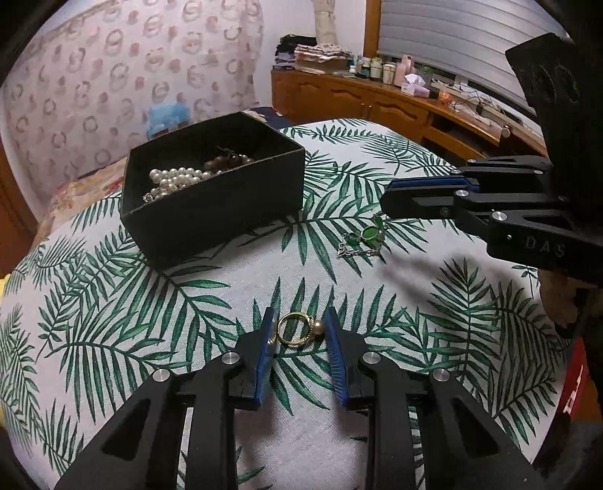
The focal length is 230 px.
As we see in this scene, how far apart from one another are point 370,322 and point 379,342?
0.014 meters

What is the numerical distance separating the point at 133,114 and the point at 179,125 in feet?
1.433

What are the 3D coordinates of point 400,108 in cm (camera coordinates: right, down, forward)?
(53.0, -79.3, 98.0)

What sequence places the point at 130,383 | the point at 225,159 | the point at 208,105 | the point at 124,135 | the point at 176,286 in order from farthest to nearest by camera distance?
the point at 208,105, the point at 124,135, the point at 225,159, the point at 176,286, the point at 130,383

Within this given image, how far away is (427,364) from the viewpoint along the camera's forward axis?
0.113m

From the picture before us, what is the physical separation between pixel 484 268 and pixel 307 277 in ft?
0.524

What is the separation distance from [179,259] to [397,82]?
1.629 m

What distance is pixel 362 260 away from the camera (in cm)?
16.2

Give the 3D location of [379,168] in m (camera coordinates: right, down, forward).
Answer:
(0.091, -0.102, 0.247)

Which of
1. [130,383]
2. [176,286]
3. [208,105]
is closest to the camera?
[130,383]

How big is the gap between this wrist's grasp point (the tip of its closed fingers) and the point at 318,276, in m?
0.033

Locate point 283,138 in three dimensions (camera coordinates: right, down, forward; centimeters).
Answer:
(-1.4, -9.1, 16.3)

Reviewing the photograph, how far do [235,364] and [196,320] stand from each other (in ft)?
0.220

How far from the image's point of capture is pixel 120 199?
0.206 m

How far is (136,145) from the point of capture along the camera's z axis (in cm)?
138.1

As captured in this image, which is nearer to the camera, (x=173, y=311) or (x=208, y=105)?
(x=173, y=311)

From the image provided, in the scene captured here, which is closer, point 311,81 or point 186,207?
point 186,207

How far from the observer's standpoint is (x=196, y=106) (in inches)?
58.80

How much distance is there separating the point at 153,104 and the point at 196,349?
6.676 ft

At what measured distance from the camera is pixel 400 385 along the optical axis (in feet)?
0.205

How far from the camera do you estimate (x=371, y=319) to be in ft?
0.437

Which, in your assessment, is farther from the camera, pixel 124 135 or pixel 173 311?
pixel 124 135

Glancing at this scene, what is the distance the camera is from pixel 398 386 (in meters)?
0.062

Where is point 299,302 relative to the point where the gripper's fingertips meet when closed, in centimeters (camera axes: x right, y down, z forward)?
(-0.1, -0.7, 0.9)

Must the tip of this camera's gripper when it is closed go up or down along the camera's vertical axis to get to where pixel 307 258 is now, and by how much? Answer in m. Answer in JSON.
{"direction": "up", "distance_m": 0.033}

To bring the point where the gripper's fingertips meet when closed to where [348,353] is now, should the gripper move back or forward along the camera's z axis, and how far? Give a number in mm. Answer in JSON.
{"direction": "back", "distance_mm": 46}

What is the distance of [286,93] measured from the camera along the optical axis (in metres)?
1.638
